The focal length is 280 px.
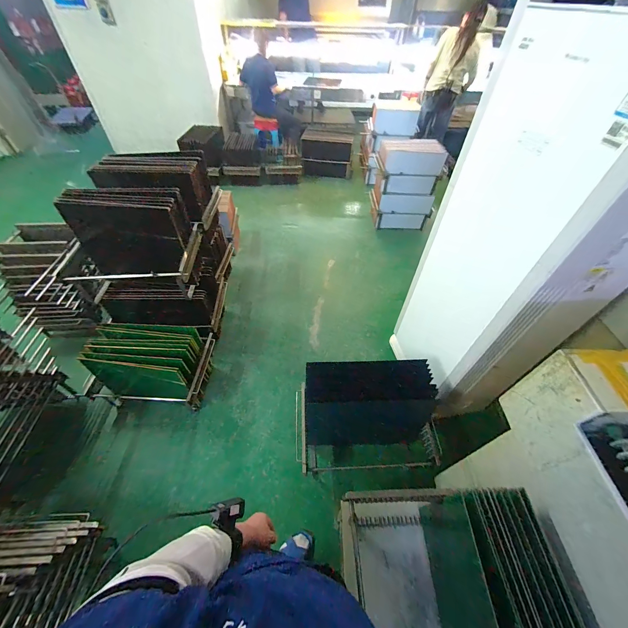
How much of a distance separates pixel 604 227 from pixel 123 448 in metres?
2.035

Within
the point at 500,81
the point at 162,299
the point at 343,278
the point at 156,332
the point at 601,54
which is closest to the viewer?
the point at 601,54

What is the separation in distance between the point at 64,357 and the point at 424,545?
1.810 metres

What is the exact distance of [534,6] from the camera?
69.6 centimetres

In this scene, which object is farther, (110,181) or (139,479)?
(110,181)

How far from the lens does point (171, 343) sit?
147.7 cm

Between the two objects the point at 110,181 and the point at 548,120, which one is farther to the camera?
the point at 110,181

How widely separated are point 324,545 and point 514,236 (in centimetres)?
142.7

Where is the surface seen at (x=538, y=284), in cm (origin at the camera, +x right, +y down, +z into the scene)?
(66.6, -8.8, 82.8)

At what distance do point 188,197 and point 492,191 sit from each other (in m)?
1.581

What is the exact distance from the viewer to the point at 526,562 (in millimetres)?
550

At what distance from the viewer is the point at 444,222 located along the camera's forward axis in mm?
1215

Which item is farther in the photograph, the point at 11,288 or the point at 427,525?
the point at 11,288

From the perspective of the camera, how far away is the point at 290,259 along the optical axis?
2745 mm

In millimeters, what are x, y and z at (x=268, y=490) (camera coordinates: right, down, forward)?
(-210, 816, 1295)

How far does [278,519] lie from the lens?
1.203 metres

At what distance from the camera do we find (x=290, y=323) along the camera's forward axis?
6.855 ft

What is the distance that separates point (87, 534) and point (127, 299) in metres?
1.155

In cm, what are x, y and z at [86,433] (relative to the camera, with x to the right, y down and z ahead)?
(-114.5, 60.2, 140.6)

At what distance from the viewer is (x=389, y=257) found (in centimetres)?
266.1

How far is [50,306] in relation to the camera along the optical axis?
4.790ft

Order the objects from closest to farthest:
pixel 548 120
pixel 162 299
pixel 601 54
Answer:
pixel 601 54, pixel 548 120, pixel 162 299

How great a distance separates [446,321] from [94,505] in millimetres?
1799
